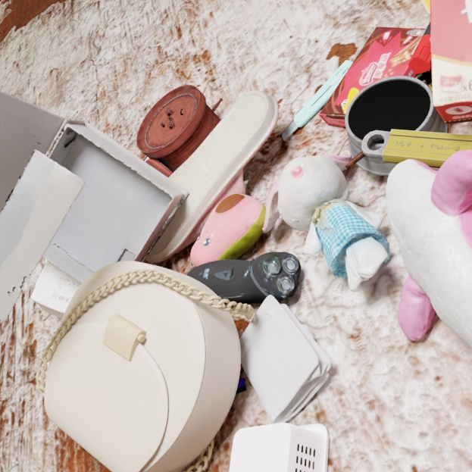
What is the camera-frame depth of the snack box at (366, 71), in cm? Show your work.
Opposite edges: (407, 28), (343, 127)
True size parallel to the image plane ≈ 13.7 cm
Apparent size = √((407 − 343)² + (127 − 28)²) = 118 px
Focal length ≈ 700 px
Depth = focal length × true size ÷ apparent size = 700 × 13.7 ÷ 118 = 81.3 cm
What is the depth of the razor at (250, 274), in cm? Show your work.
Opposite edges: (186, 273), (300, 266)
True size parallel to the image plane ≈ 12.4 cm
Apparent size = √((300 − 186)² + (273 − 266)²) = 114 px
Depth = focal length × true size ÷ apparent size = 700 × 12.4 ÷ 114 = 76.1 cm
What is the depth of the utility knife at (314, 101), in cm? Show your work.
Opposite edges: (352, 62), (282, 139)
True size parallel to the image plane ≈ 13.0 cm
Apparent size = √((352 − 282)² + (139 − 62)²) = 104 px
Depth = focal length × true size ÷ apparent size = 700 × 13.0 ÷ 104 = 87.5 cm
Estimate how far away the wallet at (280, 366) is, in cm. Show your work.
Opposite edges: (249, 321), (308, 403)
True size parallel to the image plane ≈ 10.0 cm
Apparent size = √((308 − 249)² + (403 − 321)²) = 101 px
Depth = focal length × true size ÷ apparent size = 700 × 10.0 ÷ 101 = 69.3 cm
